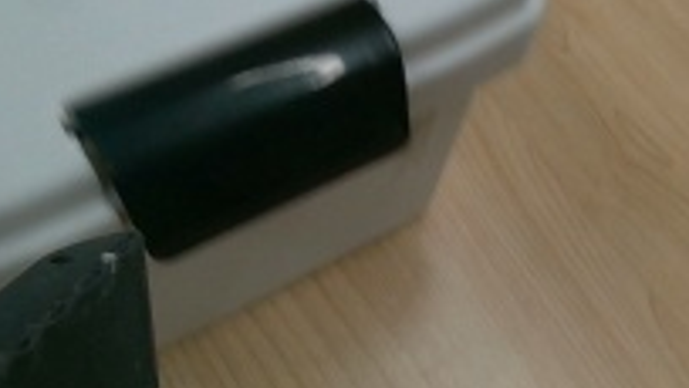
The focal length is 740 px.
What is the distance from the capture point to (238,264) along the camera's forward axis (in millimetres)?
248

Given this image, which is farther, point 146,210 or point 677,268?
point 677,268

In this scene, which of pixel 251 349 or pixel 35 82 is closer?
pixel 35 82

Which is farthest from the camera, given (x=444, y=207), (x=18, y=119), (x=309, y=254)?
(x=444, y=207)

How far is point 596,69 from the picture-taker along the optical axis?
1.114ft

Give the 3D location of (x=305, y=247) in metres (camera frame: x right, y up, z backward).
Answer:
(-0.013, -0.020, -0.266)

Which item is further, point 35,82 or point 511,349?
point 511,349

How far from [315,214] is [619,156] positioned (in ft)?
0.50

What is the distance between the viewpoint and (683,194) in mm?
311

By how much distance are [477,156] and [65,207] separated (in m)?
0.20

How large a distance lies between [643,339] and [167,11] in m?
0.22

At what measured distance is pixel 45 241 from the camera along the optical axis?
16.1 cm

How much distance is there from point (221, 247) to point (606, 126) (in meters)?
0.19

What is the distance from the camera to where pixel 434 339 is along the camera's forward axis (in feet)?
0.92

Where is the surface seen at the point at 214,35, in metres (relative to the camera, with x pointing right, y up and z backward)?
(-0.029, 0.037, -0.175)

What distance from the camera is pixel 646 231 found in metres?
0.30

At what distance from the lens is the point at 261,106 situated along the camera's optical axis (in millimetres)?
169

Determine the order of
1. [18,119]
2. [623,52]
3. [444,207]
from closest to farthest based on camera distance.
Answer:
[18,119] → [444,207] → [623,52]

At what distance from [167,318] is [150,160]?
10.7 centimetres

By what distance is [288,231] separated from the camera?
24.6 centimetres

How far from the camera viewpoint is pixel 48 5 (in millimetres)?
176

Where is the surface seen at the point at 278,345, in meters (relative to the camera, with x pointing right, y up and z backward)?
(-0.024, -0.058, -0.279)

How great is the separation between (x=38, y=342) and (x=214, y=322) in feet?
0.72
